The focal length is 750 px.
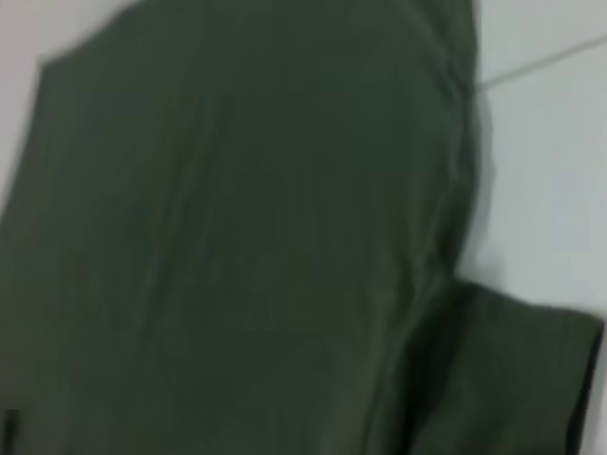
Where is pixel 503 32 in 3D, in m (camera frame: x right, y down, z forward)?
(0.114, -0.111, 0.426)

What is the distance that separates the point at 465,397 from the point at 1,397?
0.401 m

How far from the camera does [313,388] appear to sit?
39.2cm

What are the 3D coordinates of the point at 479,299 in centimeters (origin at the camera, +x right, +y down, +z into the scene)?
(8.2, 3.4, 34.8)

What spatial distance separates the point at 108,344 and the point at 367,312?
22.2cm

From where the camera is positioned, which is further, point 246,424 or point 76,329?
point 76,329

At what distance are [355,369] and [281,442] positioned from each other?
0.182 ft

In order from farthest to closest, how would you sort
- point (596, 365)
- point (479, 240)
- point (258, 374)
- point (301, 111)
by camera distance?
point (301, 111) → point (258, 374) → point (479, 240) → point (596, 365)

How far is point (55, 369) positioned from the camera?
0.558m

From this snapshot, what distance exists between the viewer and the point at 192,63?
646 mm

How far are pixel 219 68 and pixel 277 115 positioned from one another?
108 millimetres

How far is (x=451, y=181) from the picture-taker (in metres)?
0.398

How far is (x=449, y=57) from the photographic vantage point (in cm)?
44.5

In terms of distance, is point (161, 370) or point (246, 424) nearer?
point (246, 424)

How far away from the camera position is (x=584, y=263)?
32.9 cm

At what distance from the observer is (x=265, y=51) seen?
0.580m

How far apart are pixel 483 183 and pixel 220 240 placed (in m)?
0.193

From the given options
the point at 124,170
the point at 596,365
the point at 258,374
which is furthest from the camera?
the point at 124,170

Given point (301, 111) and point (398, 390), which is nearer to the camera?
point (398, 390)

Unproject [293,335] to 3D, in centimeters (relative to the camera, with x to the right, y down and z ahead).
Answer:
(-0.6, 6.1, 41.9)

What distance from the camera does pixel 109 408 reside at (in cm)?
49.5

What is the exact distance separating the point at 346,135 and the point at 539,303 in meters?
0.183

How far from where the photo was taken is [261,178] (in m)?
0.507
